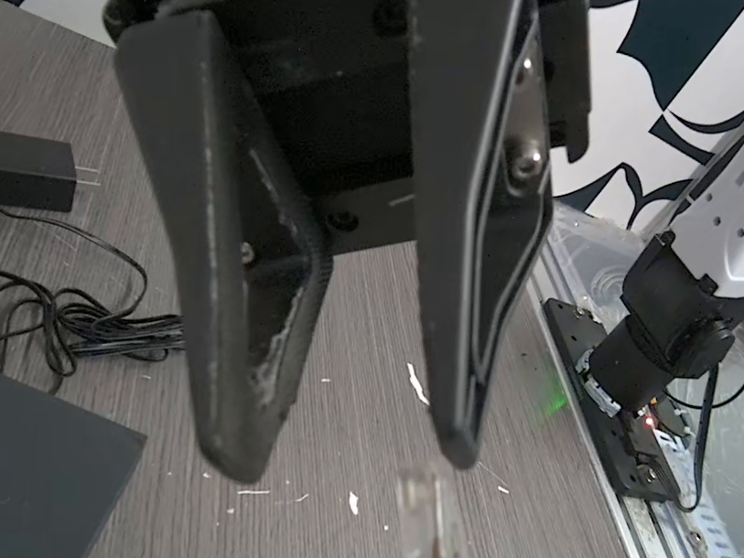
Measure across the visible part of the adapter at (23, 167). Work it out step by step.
Real size ≈ 4.1 cm
Endpoints: (19, 207), (27, 135)
Size in pixels = sqrt((27 - 19)^2 + (207 - 135)^2) = 72 px
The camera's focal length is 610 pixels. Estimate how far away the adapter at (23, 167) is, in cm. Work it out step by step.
Distance from the camera = focal length * real size / size in pixels = 610 * 4.1 / 72 = 34.7 cm
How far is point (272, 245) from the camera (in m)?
0.139
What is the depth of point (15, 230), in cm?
35.1
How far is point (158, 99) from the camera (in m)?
0.108
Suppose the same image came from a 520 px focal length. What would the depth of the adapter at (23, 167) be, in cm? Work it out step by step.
Distance from the camera = focal length * real size / size in pixels = 520 * 4.1 / 72 = 29.6 cm
